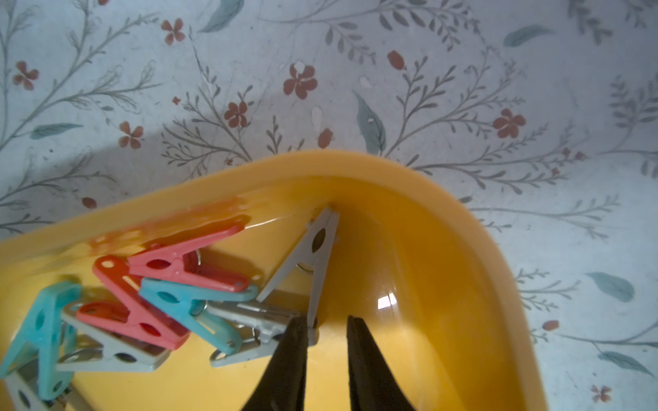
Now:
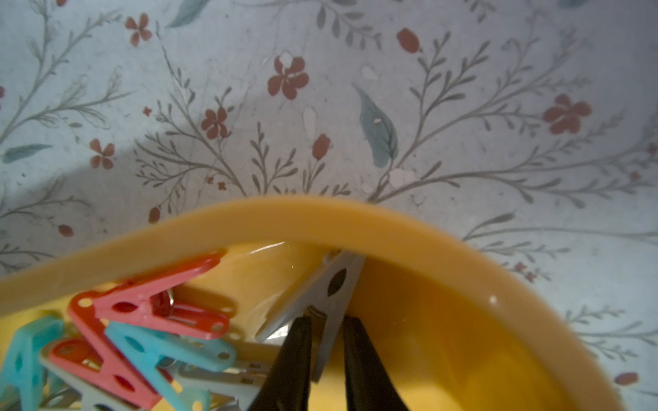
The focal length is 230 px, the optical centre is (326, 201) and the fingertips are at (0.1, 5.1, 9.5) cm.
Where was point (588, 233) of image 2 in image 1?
[524, 213]
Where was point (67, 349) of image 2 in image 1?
[87, 310]
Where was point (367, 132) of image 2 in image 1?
[362, 128]
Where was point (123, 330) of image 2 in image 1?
[153, 284]
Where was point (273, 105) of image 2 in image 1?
[287, 103]
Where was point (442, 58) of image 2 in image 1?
[421, 75]
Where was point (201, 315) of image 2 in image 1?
[225, 274]
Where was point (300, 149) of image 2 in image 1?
[308, 139]
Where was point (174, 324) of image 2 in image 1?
[203, 278]
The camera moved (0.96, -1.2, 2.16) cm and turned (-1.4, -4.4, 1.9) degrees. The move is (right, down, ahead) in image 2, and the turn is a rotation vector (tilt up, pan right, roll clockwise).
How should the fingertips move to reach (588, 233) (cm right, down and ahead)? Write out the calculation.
In image 1: (524, 213)
Lens distortion: small
Corrected for the turn = (524, 213) rotated by (1.4, 4.4, -1.9) degrees = (557, 201)
Disparity in y = 201 - 233 = -32 px
Pixels from centre = 201 - 201 = 0 px
Depth = (focal length × move down - pixels from centre × move ahead) / disparity = (230 × (-1.2) - 0 × 2.16) / (-32) = (-276 - 0) / (-32) = -276 / (-32) = 8.6 cm
Right of the camera = (x - centre x) × depth / focal length = (588 - 326) × 8.6 / 230 = 9.8 cm
Down from the camera = (y - centre y) × depth / focal length = (233 - 201) × 8.6 / 230 = 1.2 cm
Offset = (right, down, depth) - fingertips = (9.8, 1.2, 8.6) - (0.1, 5.1, 9.5) = (9.7, -3.9, -0.9) cm
Between the fingers? no
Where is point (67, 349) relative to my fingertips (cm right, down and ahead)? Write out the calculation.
In image 1: (87, 310)
Lens distortion: small
Corrected for the turn = (87, 310) rotated by (1.4, 4.4, -1.9) degrees = (127, 303)
Disparity in x = 127 - 67 = 60 px
Pixels from centre = 127 - 326 = -199 px
Depth = (focal length × move right - pixels from centre × move ahead) / disparity = (230 × 0.96 - (-199) × 2.16) / 60 = (220.8 - (-429.84)) / 60 = 650.64 / 60 = 10.8 cm
Right of the camera ≈ -12.2 cm
Down from the camera ≈ 6.5 cm
Offset = (right, down, depth) - fingertips = (-12.2, 6.5, 10.8) - (0.1, 5.1, 9.5) = (-12.3, 1.4, 1.3) cm
Between the fingers? no
